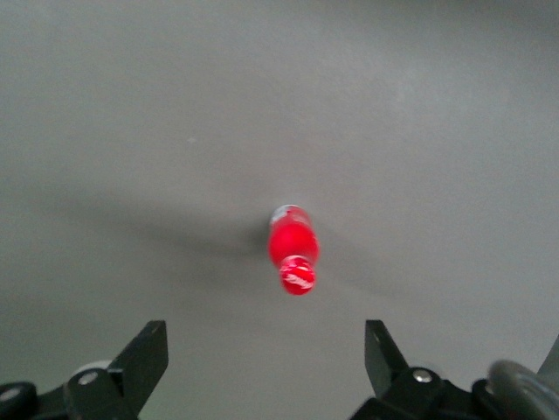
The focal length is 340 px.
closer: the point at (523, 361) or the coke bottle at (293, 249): The coke bottle at (293, 249)
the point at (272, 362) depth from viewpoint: 49 cm
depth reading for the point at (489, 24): 41 cm
